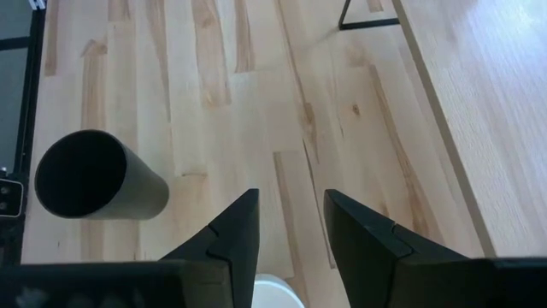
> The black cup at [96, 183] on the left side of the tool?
Yes.
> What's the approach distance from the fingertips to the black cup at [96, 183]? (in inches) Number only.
6.5
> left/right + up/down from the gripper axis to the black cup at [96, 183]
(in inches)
left by 7.7; down by 3.0
